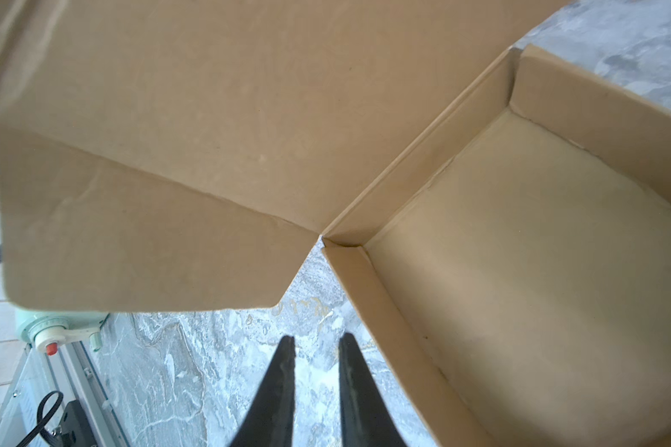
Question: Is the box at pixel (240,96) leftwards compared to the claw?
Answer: yes

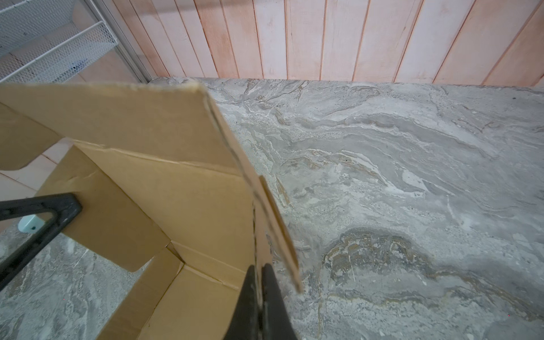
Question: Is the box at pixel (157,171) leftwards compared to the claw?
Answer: yes

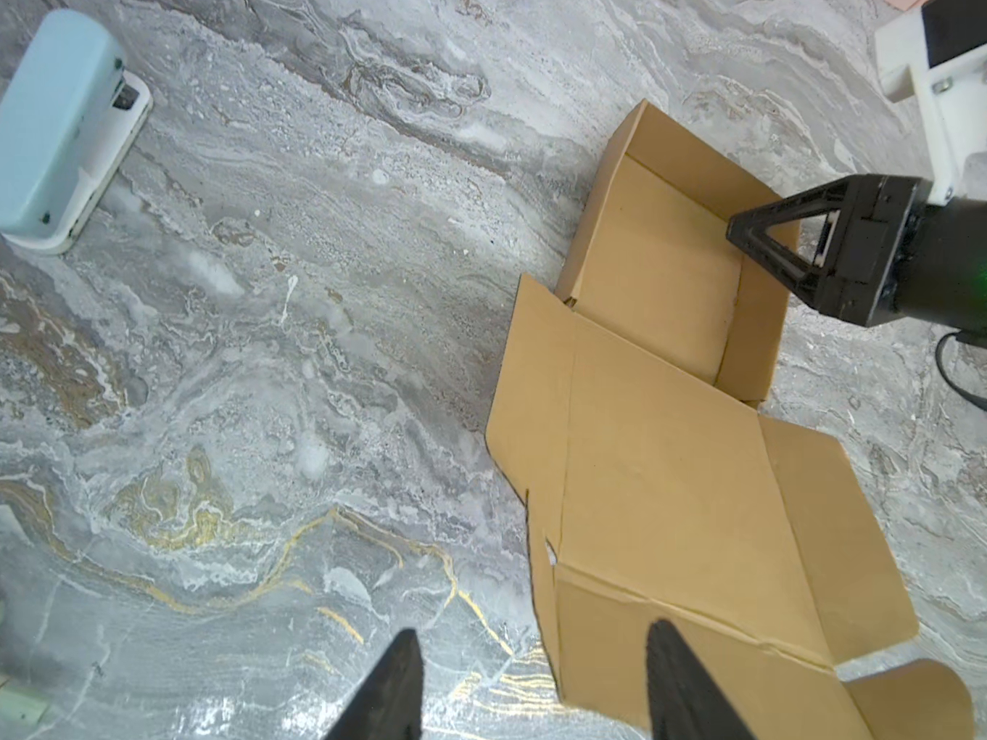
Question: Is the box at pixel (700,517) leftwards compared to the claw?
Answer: no

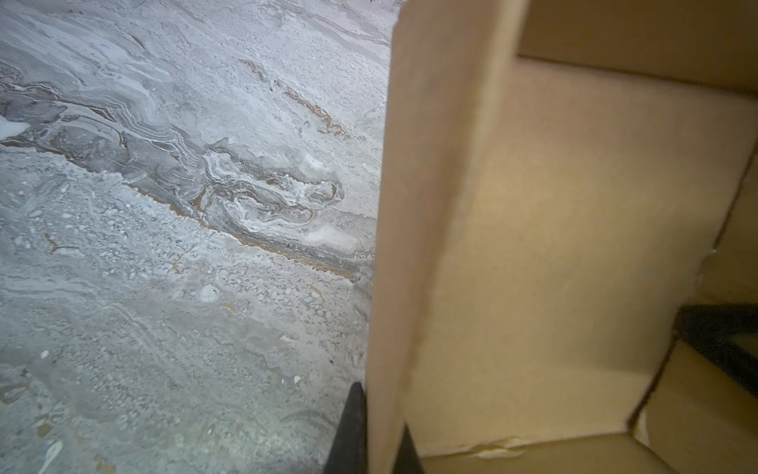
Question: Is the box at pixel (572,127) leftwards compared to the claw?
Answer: no

